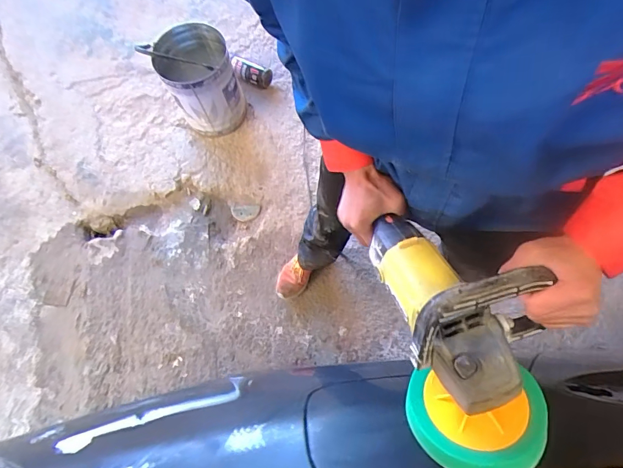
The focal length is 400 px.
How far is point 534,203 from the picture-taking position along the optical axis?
542mm

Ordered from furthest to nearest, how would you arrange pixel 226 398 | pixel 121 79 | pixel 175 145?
pixel 121 79, pixel 175 145, pixel 226 398

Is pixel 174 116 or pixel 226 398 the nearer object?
pixel 226 398

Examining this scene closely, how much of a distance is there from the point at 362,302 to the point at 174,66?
1.119 metres

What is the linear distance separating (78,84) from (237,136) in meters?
0.837

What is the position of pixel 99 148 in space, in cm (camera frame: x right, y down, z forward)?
(-92.5, -37.4, 177.3)

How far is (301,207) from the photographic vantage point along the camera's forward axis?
1.634m

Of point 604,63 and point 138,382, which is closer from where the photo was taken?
point 604,63

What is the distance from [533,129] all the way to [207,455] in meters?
0.507

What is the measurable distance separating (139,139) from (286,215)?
0.791 m

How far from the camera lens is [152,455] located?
1.690ft

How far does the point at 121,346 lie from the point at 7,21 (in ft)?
6.053

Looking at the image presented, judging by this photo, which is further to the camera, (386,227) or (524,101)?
(386,227)

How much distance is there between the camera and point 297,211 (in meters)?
1.627

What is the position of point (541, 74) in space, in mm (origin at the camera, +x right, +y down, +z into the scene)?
(135, -93, 229)

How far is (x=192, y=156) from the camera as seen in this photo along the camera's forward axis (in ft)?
5.638

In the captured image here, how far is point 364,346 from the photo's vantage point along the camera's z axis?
146.3 cm

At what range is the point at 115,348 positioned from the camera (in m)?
1.515

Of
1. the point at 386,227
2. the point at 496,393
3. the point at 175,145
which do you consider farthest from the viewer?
the point at 175,145

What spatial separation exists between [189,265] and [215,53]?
32.73 inches

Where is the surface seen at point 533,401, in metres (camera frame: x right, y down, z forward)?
(0.262, 0.197, 0.460)

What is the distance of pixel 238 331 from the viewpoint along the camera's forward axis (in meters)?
1.477

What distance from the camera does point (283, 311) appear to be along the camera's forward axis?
1.508 metres
